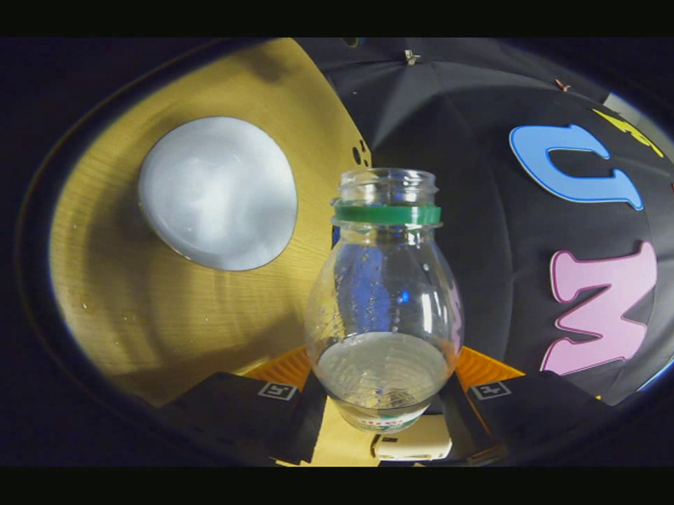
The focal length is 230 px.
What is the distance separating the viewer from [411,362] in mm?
74

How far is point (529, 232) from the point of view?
352mm

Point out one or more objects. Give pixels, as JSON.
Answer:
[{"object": "water bottle", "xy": [385, 294]}]

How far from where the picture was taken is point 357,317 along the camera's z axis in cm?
7.9

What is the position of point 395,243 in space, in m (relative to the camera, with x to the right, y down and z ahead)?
(0.020, -0.004, 0.077)

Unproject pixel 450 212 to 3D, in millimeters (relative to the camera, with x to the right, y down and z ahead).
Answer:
(260, -114, 487)

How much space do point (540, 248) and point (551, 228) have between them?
0.197ft

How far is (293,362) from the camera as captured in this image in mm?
107

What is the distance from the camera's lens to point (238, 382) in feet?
0.254

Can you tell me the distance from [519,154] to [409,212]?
1.852ft

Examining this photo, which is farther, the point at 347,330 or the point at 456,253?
the point at 456,253

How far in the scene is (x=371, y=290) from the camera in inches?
3.06

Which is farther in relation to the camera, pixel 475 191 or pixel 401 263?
pixel 475 191

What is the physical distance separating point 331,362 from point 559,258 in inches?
18.91

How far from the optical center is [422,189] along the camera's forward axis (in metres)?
0.075

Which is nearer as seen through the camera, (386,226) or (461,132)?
(386,226)

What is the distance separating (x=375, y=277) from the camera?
78 millimetres

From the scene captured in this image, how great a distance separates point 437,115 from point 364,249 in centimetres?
67.1
